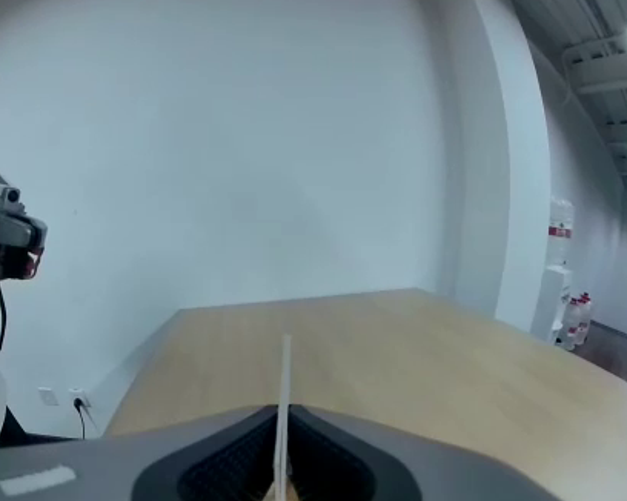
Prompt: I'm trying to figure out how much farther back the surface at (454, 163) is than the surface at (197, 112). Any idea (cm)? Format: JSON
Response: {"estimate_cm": 36.8}

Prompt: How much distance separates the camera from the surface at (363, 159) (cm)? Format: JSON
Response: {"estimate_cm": 90.6}

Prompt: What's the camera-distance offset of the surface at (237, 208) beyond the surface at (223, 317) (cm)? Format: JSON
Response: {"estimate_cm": 11.2}

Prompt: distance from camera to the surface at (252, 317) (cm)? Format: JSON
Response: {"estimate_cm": 66.4}

